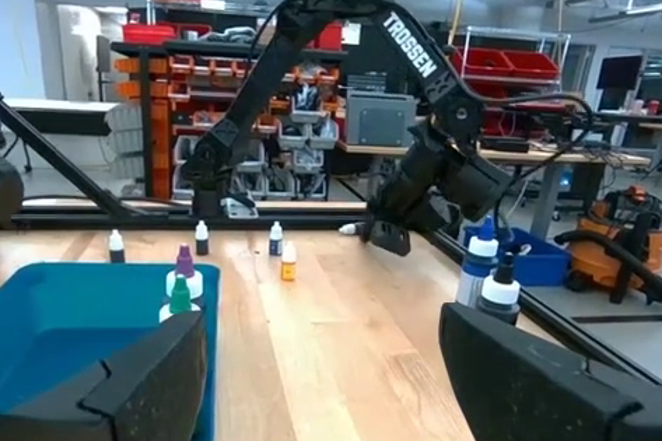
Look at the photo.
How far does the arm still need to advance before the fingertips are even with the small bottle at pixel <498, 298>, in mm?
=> Around 235 millimetres
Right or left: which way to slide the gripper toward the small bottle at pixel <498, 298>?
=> Right
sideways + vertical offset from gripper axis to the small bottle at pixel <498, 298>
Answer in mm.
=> 167 millimetres to the right; 117 millimetres down
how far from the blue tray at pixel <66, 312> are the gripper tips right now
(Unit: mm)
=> Around 402 millimetres
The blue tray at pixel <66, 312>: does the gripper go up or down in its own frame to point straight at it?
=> Down
